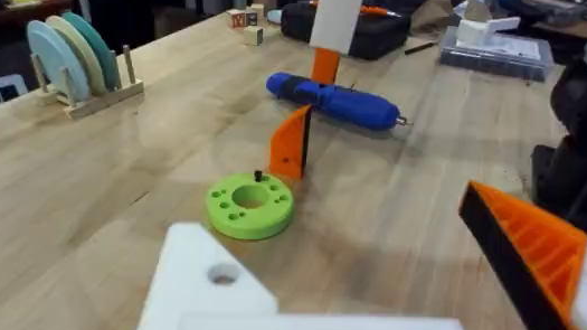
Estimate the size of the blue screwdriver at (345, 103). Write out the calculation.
Actual size ≈ 21.6 cm
Endpoints: (267, 79), (406, 122)
Size in pixels = √((406 − 267)² + (122 − 79)²) = 145 px
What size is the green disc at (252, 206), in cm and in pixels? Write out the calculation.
Actual size ≈ 8.4 cm
Endpoints: (207, 206), (292, 206)
Size in pixels = 292 − 207 = 85 px
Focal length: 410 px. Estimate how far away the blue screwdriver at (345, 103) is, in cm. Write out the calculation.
Distance from the camera = focal length × actual size / size in pixels = 410 × 21.6 / 145 = 61.1 cm
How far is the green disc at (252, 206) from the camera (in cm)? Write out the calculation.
Distance from the camera = focal length × actual size / size in pixels = 410 × 8.4 / 85 = 40.5 cm
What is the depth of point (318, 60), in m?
0.356
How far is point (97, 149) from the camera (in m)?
0.506
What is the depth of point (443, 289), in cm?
35.6
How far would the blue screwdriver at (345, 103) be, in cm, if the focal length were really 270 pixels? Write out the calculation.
Distance from the camera = focal length × actual size / size in pixels = 270 × 21.6 / 145 = 40.2 cm
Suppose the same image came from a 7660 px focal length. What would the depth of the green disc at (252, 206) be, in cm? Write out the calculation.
Distance from the camera = focal length × actual size / size in pixels = 7660 × 8.4 / 85 = 757.0 cm
